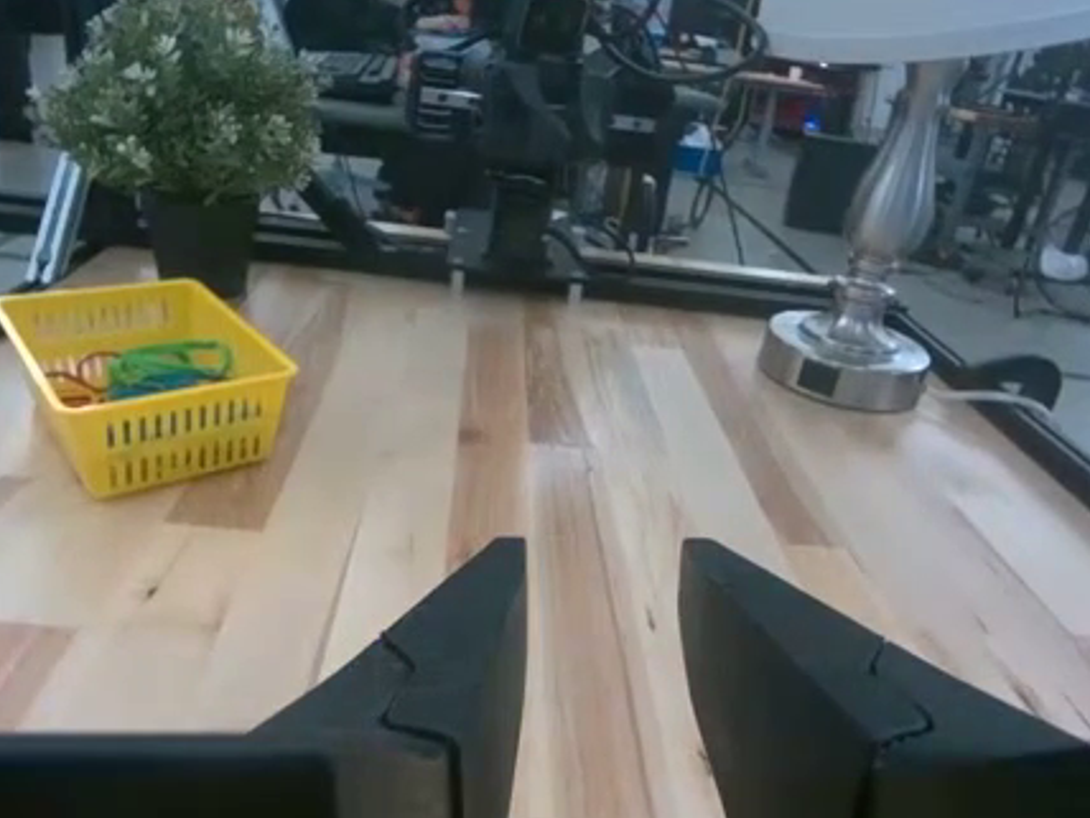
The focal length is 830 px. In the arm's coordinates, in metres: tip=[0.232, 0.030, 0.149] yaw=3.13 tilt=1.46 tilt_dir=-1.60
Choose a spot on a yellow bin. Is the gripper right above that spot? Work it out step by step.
Yellow bin: pixel (148, 442)
Going straight down, the gripper lands: below the image
Gap right in the image: about -0.168 m
Gap up in the image: about 0.254 m
Image right, in the arm's axes = (cos(yaw), sin(yaw)) = (cos(3.13), sin(3.13)) = (-1.000, 0.012)
Image up, in the arm's axes = (-sin(yaw), cos(yaw)) = (-0.012, -1.000)
Move = gap right * image right + gap up * image up = -0.168 * (-1.000, 0.012) + 0.254 * (-0.012, -1.000) = (0.165, -0.256) m
New position = tip + move = (0.232, 0.030) + (0.165, -0.256) = (0.397, -0.226) m
Length of the move = sqrt(0.165^2 + (-0.256)^2) = 0.305 m
Lined up (within 0.02 m)? 0.305 >= 0.02, so no
